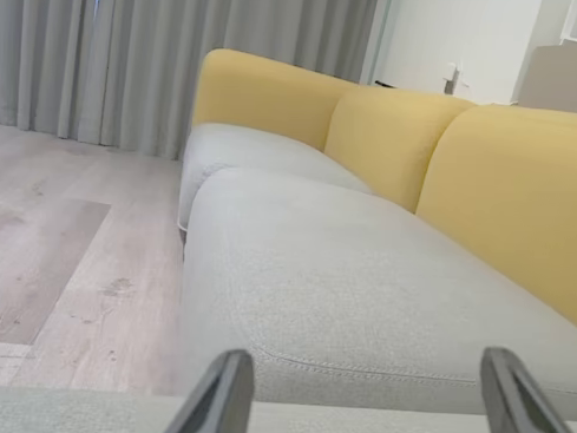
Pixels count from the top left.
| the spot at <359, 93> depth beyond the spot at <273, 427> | 2.13 m |
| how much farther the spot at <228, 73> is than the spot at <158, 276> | 1.11 m |
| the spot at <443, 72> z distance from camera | 2.44 m |
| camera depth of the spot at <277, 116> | 2.76 m |
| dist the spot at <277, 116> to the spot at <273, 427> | 2.48 m |
